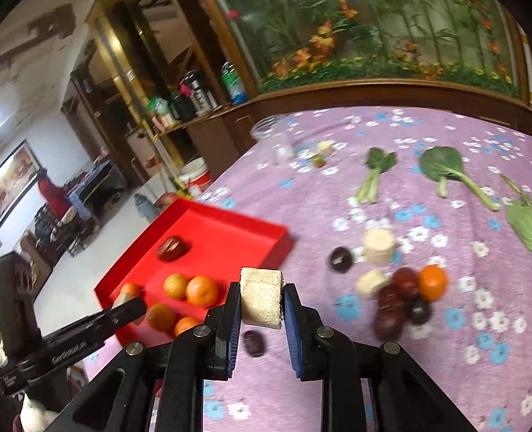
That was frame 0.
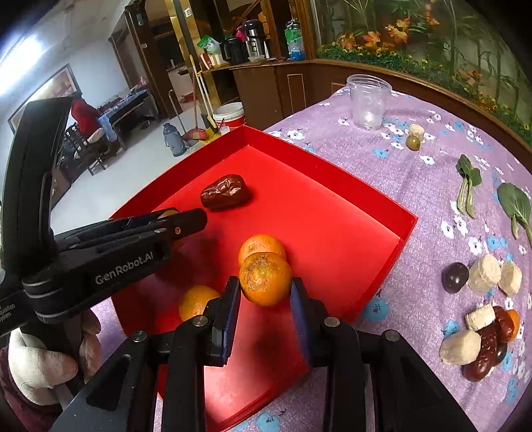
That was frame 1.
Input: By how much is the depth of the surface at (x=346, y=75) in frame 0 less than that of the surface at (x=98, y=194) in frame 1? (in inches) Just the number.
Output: 37.7
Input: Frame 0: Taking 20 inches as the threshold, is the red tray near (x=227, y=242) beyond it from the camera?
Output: nope
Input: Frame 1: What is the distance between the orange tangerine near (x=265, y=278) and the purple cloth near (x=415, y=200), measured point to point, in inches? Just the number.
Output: 7.9
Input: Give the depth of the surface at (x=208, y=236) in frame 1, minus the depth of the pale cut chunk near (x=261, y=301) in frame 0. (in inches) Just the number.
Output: 3.4
